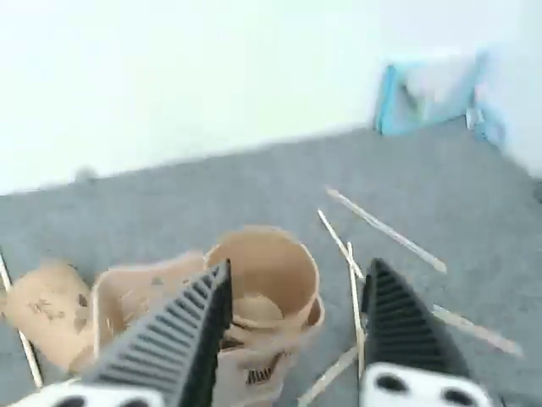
[request] How far would I have to move to get from the surface at x=400, y=96 to the surface at x=58, y=331 in a straight line? Give it in inches. Answer in a sentence.
[reply] The actual distance between the surface at x=400, y=96 and the surface at x=58, y=331 is close to 23.5 inches.
[request] What's the distance from my viewpoint to the surface at x=185, y=197? Give it in inches. Answer in a sentence.
[reply] The surface at x=185, y=197 is at a depth of 20.0 inches.
[request] Quick one: depth of the surface at x=192, y=324? Give it in inches. Answer in a sentence.
[reply] From where the picture was taken, the surface at x=192, y=324 is about 3.7 inches away.
[request] How far into the scene is the surface at x=148, y=348, counting from the camera? Give it in inches. Answer in a sentence.
[reply] Looking through the camera, the surface at x=148, y=348 is about 3.4 inches away.
[request] What's the range from the camera to the surface at x=118, y=103? Give it in inches. Answer in a sentence.
[reply] The surface at x=118, y=103 lies at roughly 19.6 inches from the camera.
[request] how much farther is the surface at x=400, y=96 compared to the surface at x=77, y=212
Give it in inches. Answer in a sentence.
[reply] Relative to the surface at x=77, y=212, the surface at x=400, y=96 is further back by 7.1 inches.
[request] quick q: the surface at x=58, y=331 under 20 inches from the cam? Reply YES or NO.
[reply] YES
[request] If you stretched a string from the surface at x=148, y=348 straight to the surface at x=185, y=197, how long would it be? Give it in inches. Answer in a sentence.
[reply] The distance separating the surface at x=148, y=348 and the surface at x=185, y=197 is roughly 17.1 inches.
